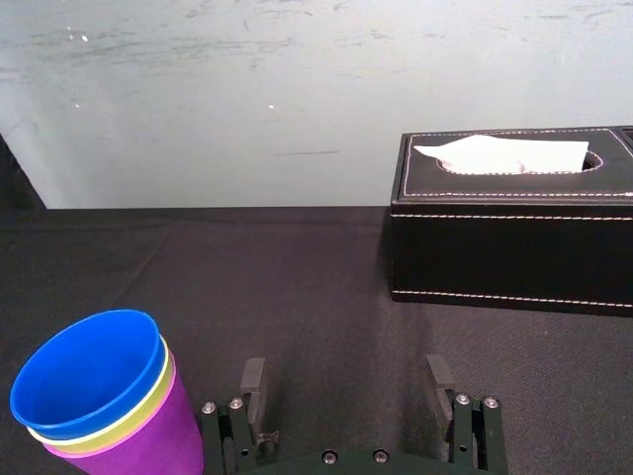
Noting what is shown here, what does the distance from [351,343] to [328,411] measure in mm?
57

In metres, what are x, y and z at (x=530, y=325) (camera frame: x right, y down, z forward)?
(0.156, 0.060, 0.287)

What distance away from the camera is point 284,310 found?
13.13 inches

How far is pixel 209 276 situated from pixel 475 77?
484 mm

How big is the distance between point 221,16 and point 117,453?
63.1 cm

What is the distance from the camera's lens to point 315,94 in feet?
2.124

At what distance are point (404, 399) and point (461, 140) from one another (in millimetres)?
208

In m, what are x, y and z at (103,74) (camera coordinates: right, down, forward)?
(-0.398, -0.310, 0.707)

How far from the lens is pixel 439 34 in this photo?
21.87 inches

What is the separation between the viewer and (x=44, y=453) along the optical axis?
0.255 metres

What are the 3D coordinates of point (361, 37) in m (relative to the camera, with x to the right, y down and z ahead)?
(0.062, -0.310, 0.581)

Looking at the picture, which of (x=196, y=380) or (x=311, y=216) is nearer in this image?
(x=196, y=380)

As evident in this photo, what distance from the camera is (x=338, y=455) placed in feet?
0.390

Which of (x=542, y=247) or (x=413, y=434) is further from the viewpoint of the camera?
(x=542, y=247)

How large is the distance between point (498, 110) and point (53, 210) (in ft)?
2.229

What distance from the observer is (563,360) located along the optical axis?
260 mm

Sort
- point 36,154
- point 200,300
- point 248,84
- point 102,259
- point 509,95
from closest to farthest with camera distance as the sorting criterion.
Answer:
point 200,300 < point 102,259 < point 509,95 < point 248,84 < point 36,154

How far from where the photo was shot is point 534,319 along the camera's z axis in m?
0.292

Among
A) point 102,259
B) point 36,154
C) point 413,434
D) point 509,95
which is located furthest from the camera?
point 36,154

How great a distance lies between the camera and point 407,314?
0.311 m

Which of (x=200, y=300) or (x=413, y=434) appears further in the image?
(x=200, y=300)

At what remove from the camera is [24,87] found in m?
0.761

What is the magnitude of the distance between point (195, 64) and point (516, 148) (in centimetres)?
56.8
